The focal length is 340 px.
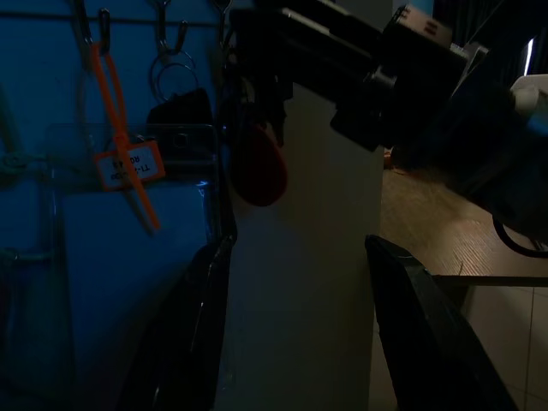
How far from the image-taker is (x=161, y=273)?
103 millimetres

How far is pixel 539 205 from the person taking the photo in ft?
0.449

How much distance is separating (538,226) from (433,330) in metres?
0.113

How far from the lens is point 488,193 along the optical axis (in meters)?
0.146

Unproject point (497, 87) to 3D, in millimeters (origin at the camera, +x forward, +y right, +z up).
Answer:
(122, 82, 43)

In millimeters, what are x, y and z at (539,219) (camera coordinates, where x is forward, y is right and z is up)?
(141, 113, -6)

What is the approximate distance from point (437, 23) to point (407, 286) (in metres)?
0.107

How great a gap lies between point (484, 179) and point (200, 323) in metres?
0.130

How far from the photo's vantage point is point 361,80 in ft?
0.430

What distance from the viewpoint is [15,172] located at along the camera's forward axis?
105 mm

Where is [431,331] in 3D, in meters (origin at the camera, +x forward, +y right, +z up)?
(0.068, 0.032, -0.026)

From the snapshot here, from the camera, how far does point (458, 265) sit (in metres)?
0.436

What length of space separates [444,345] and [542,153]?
10.3 cm

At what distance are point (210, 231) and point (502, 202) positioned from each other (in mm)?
125

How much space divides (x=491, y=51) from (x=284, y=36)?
0.074m

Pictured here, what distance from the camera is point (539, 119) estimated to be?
125 millimetres

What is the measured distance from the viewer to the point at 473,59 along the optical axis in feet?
0.392

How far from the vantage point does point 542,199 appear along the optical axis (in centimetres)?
13.5
